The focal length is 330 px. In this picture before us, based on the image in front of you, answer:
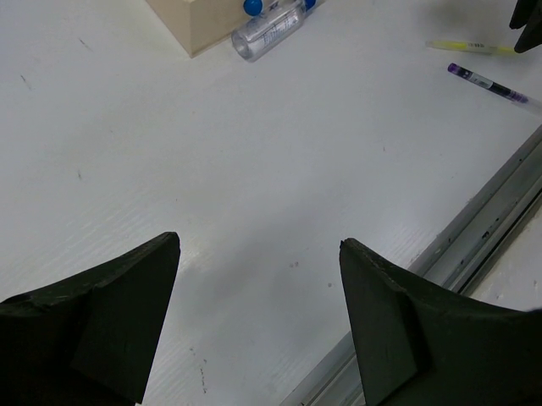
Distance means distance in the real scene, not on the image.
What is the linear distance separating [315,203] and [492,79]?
30.3 centimetres

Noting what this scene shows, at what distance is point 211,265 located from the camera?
0.30m

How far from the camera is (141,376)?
110 mm

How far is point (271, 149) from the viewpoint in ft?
1.11

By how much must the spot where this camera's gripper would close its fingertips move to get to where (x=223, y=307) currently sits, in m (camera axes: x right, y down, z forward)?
(-0.036, 0.074, 0.149)

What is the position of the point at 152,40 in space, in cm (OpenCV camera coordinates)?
(-12.2, -17.0, 33.7)

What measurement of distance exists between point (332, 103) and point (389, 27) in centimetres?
14.0

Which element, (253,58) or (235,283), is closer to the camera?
(235,283)

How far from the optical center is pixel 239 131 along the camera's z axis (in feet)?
1.10

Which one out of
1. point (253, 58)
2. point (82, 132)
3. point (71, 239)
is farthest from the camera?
point (253, 58)

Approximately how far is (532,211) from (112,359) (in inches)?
18.61

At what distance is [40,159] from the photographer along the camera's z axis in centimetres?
29.1

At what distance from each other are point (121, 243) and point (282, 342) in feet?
0.56

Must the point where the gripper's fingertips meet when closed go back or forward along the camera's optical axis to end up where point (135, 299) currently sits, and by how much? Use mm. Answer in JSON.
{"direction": "back", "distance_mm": 46}

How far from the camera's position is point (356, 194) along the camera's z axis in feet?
1.15

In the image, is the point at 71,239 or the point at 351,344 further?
the point at 351,344

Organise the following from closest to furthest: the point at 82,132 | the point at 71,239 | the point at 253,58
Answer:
the point at 71,239 → the point at 82,132 → the point at 253,58

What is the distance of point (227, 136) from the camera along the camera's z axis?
0.33 meters

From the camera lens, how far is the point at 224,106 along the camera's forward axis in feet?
1.11

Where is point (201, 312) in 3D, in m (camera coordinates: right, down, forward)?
(-0.061, 0.094, 0.293)

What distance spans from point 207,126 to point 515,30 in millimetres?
448

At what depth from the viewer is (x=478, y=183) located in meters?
0.39

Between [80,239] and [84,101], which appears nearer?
[80,239]

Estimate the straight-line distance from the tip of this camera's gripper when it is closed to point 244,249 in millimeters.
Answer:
166

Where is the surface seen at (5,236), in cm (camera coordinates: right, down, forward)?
(-22.1, 2.5, 27.3)

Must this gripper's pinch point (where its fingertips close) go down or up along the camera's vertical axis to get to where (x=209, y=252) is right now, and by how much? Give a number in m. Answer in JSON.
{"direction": "down", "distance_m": 0.026}

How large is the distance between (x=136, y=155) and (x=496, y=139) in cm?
41.7
